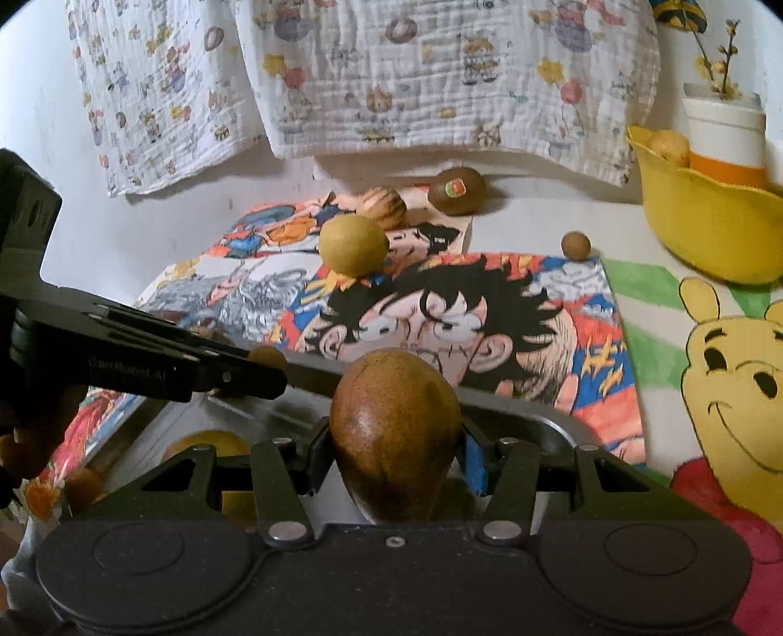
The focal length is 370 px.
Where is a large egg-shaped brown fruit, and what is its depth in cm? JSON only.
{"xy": [395, 427], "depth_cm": 10.8}
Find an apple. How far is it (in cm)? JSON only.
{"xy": [673, 147], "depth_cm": 22.7}
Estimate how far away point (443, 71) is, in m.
0.314
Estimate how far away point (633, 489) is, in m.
0.066
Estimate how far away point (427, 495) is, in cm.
11.2
